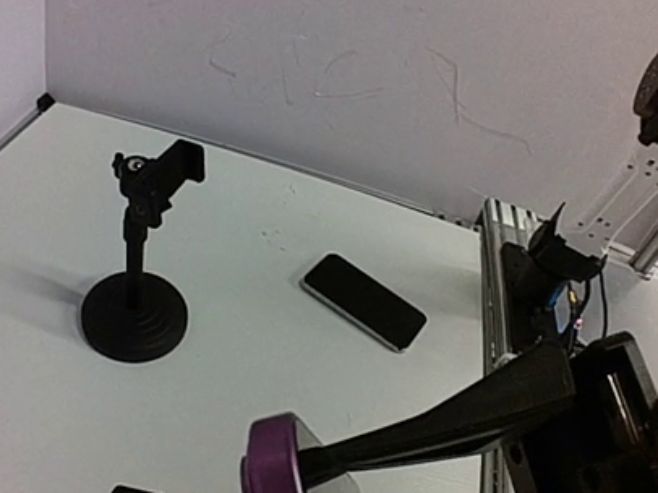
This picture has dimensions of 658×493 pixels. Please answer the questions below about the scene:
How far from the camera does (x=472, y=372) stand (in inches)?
24.22

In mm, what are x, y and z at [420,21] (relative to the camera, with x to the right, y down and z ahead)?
(125, -297, 686)

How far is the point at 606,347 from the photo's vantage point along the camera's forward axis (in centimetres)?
15.9

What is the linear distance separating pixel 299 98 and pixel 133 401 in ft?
1.61

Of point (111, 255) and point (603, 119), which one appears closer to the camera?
point (111, 255)

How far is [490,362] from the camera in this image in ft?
2.07

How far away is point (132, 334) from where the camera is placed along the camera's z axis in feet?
1.70

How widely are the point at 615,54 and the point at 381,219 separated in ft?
1.35

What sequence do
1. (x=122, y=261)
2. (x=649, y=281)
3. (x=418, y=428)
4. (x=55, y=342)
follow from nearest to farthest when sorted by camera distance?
1. (x=418, y=428)
2. (x=55, y=342)
3. (x=122, y=261)
4. (x=649, y=281)

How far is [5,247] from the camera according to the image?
567 millimetres

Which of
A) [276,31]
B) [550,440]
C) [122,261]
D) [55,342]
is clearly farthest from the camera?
[276,31]

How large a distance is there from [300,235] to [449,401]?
1.856 ft

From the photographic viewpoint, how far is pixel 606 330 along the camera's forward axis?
0.73m

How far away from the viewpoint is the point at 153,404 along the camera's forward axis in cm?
48.5

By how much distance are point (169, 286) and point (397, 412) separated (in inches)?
10.87

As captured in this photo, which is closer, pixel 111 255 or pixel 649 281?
pixel 111 255

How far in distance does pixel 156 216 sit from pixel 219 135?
0.45 meters

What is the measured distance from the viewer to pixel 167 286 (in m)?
0.57

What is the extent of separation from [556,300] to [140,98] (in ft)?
2.24

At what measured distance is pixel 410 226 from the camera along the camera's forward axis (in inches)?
30.92

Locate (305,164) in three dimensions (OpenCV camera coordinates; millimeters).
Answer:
(-36, -128, 855)

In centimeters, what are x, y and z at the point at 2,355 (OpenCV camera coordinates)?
(-32.1, 10.8, 47.0)

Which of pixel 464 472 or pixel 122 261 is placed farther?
pixel 122 261
